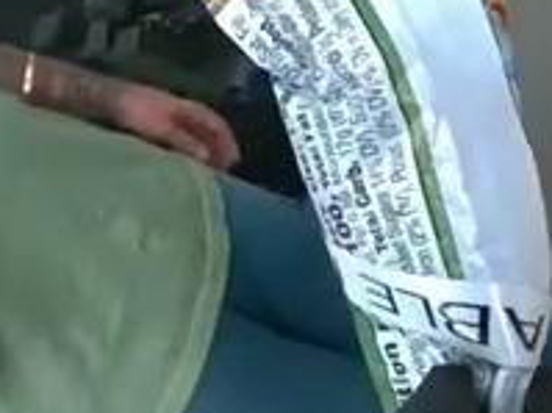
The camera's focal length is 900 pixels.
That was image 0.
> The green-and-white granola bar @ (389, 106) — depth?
9.8 centimetres
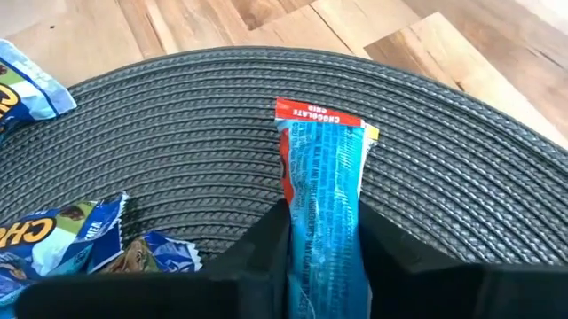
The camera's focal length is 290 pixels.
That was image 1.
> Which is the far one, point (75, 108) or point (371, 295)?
point (75, 108)
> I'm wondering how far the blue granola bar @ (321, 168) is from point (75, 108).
13.9 centimetres
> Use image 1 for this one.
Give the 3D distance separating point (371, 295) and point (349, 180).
3.2 centimetres
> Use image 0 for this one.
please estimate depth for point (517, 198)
9.8 centimetres
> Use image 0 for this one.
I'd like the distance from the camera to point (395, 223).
10.1 centimetres
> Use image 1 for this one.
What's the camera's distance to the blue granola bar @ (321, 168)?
8.8 centimetres
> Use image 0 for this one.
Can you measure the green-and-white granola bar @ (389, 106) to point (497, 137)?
1.2 centimetres
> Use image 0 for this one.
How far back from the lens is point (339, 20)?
9.9 centimetres
